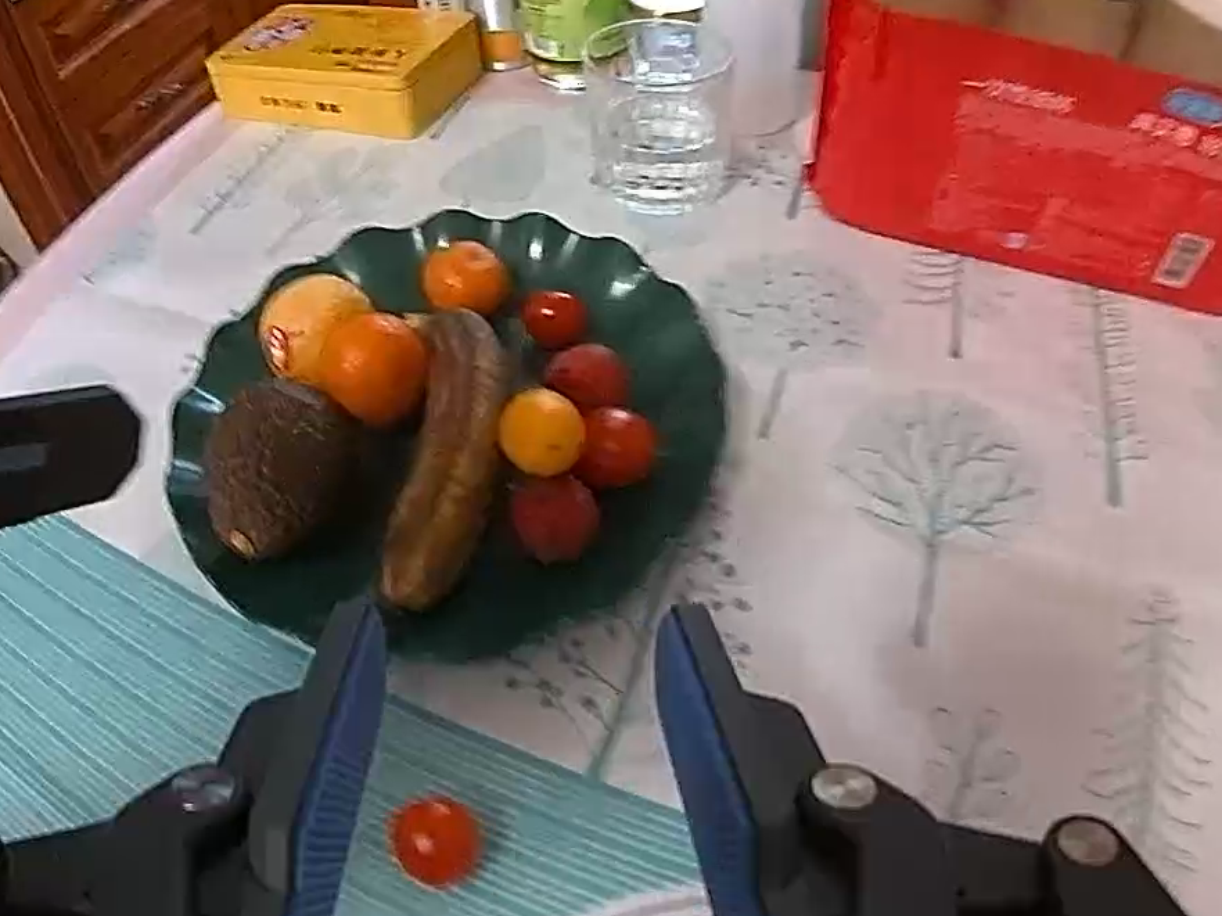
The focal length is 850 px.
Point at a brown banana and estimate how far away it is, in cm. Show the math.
Position in the image: (442, 505)
Endpoints: (413, 455), (497, 470)
Size in the image = √((497 - 413)² + (470 - 455)²) = 85 px
True size ≈ 3.3 cm
Distance = focal length · true size / size in the image = 850 · 3.3 / 85 = 33.0 cm
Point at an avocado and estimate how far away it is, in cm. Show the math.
Position in the image: (280, 448)
Endpoints: (223, 542), (322, 393)
Size in the image = √((322 - 223)² + (542 - 393)²) = 179 px
True size ≈ 6.9 cm
Distance = focal length · true size / size in the image = 850 · 6.9 / 179 = 32.8 cm
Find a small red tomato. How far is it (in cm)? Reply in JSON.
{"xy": [434, 836], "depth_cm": 24.3}
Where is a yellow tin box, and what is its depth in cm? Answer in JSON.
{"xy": [380, 74], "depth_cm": 50.7}
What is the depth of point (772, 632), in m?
0.299
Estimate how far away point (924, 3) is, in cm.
30.6
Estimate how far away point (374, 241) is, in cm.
42.8
